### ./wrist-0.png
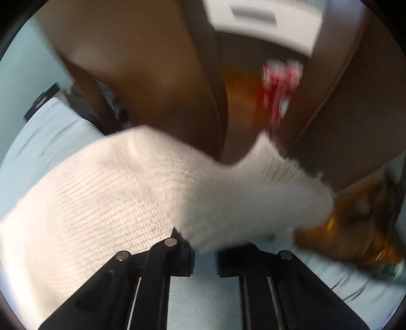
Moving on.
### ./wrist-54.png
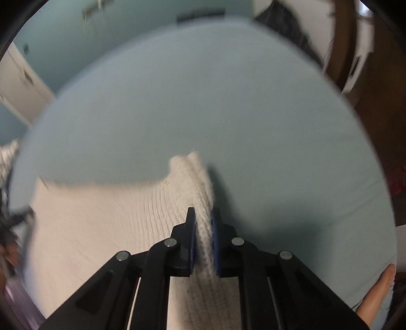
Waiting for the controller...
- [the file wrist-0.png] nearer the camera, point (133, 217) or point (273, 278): point (273, 278)
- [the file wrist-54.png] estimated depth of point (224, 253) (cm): 7.2
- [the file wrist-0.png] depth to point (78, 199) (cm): 11.7
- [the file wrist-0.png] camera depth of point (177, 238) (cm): 8.7
